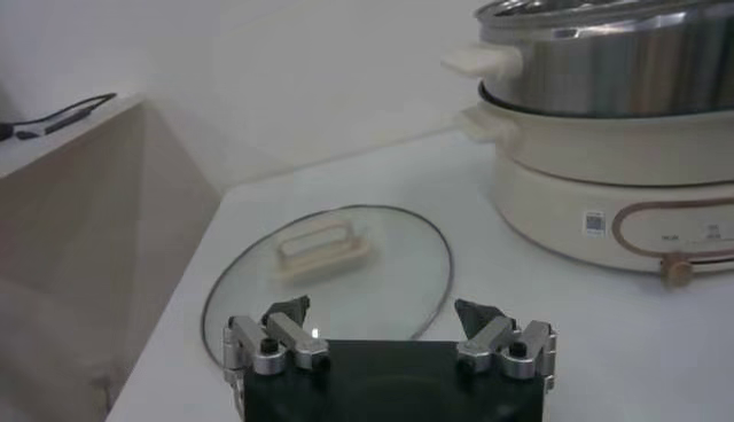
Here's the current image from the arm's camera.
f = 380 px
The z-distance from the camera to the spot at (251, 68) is 62.4 cm.
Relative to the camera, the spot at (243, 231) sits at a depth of 56.0 cm.
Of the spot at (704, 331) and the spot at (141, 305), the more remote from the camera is the spot at (141, 305).
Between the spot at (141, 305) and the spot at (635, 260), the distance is 92.8 cm.
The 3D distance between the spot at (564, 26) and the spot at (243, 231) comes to 46.9 cm.
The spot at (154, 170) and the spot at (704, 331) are 78.8 cm apart.
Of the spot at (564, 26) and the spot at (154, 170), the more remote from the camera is the spot at (154, 170).
